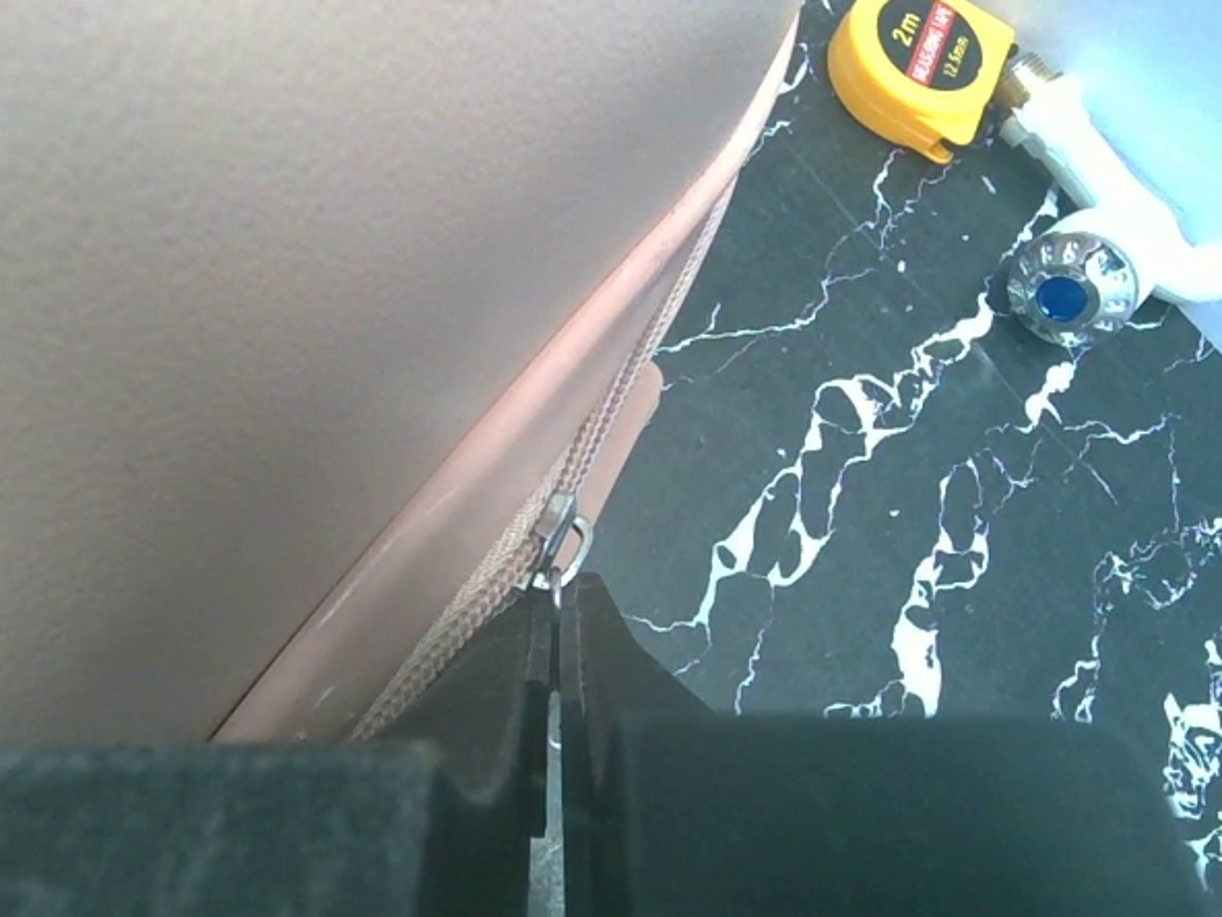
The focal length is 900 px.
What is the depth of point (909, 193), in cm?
30.6
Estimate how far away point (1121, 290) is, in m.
0.267
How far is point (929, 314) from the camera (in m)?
0.293
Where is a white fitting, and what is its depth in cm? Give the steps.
Pixel: (1185, 271)
Edges: (1001, 84), (1199, 303)
Apparent size = √((1199 - 1001)² + (303 - 84)²) = 295 px
True size ≈ 10.2 cm
Distance = focal length · true size / apparent size = 900 · 10.2 / 295 = 31.1 cm
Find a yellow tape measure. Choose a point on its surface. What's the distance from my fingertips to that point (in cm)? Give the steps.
Where the fingertips would meet: pixel (560, 591), depth ≈ 14.9 cm
Yellow tape measure: pixel (919, 44), depth ≈ 29.8 cm
Forward = object depth - fingertip depth = 29.8 - 14.9 = 14.9 cm
Right of the fingertips ≈ 11.9 cm
Down from the fingertips ≈ -16.4 cm
Distance = √(forward² + right² + down²) = √(14.9² + 11.9² + (-16.4)²) = 25.2 cm
